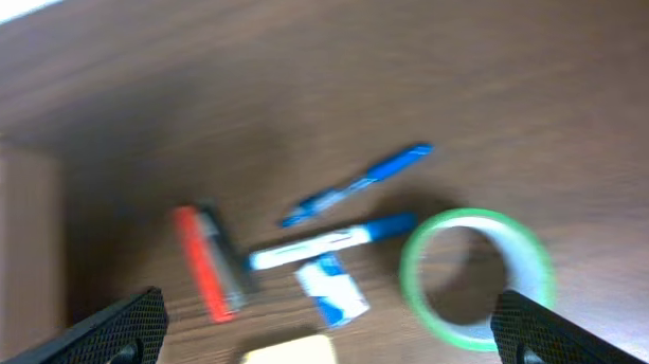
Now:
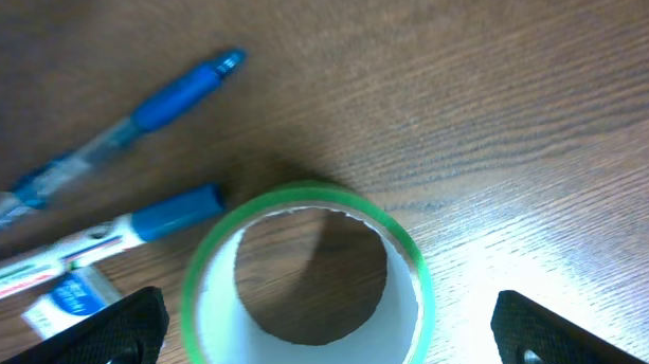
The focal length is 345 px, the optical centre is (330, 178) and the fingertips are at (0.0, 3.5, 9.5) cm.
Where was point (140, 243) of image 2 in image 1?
[365, 241]
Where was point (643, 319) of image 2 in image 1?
out of view
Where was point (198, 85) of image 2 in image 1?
[405, 160]
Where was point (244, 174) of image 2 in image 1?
[426, 209]
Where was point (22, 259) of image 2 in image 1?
[303, 241]
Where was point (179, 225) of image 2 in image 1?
[388, 233]
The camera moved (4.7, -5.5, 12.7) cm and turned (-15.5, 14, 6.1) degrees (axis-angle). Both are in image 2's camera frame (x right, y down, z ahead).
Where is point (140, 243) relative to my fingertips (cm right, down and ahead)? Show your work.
In image 1: (365, 241)
Lens distortion: small
Corrected for the turn = (365, 241) rotated by (15.5, -14, -6.1) degrees = (281, 147)
Shift in x = 281 - 140 = 141 px
Pixels from centre = 281 - 330 = -49 px
Depth = (focal length * move right - pixels from centre * move ahead) / shift = (345 * 4.7 - (-49) * 12.7) / 141 = (1621.5 - (-622.3)) / 141 = 2243.8 / 141 = 15.9 cm
Right of the camera = (x - centre x) * depth / focal length = (140 - 330) * 15.9 / 345 = -8.8 cm
Down from the camera = (y - centre y) * depth / focal length = (243 - 178) * 15.9 / 345 = 3.0 cm
Offset = (right, down, depth) - fingertips = (-8.8, 3.0, 15.9) - (0.0, 3.5, 9.5) = (-8.8, -0.5, 6.4) cm
Would closing now pinch that exact spot? no
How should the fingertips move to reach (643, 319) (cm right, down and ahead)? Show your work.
In image 1: out of view, so can't triangulate
Depth: about 17.9 cm
Right of the camera: about 16.4 cm
Down from the camera: about 7.4 cm
Offset = (right, down, depth) - fingertips = (16.4, 7.4, 17.9) - (0.0, 3.5, 9.5) = (16.4, 3.9, 8.4) cm
Would closing now pinch that exact spot? no
